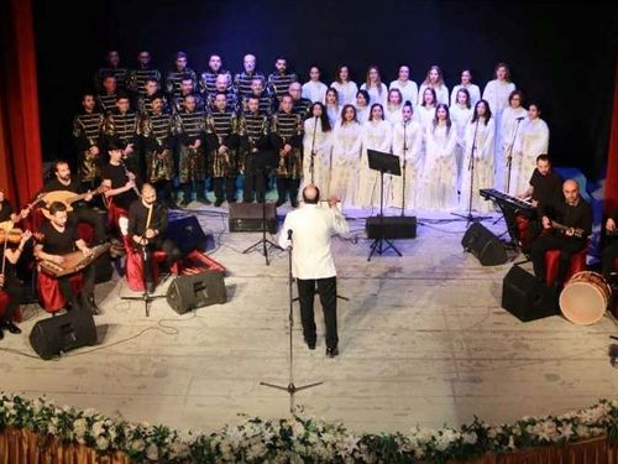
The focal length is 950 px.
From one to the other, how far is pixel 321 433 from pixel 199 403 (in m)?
1.98

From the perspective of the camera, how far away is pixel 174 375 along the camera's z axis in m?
8.79

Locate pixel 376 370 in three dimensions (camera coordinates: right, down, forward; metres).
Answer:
(0.63, 1.29, 8.87)

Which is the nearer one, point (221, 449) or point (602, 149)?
point (221, 449)

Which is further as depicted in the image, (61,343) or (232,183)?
(232,183)

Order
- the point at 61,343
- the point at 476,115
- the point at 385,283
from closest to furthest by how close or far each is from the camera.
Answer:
the point at 61,343 → the point at 385,283 → the point at 476,115

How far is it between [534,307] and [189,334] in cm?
359

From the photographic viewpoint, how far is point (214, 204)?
562 inches

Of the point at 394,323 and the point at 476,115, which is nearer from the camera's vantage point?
the point at 394,323

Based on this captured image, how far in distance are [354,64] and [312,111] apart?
169 centimetres

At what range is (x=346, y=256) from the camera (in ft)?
39.2

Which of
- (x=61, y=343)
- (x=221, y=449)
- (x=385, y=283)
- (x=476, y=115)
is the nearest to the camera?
(x=221, y=449)

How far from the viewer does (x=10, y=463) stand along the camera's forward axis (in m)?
7.01

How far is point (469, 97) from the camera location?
543 inches

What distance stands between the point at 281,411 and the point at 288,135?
6329 millimetres

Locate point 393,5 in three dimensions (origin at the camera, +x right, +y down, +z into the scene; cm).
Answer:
(131, -349, 1471)

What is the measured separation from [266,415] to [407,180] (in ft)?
21.9

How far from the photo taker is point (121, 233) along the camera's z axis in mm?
11319

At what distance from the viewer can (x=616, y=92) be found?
11.0m

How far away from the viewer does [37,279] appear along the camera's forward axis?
33.7 feet

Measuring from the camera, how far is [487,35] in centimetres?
1477

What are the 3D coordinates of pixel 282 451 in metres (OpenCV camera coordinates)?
(-0.18, 1.48, 6.45)

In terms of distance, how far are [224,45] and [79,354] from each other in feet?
23.7
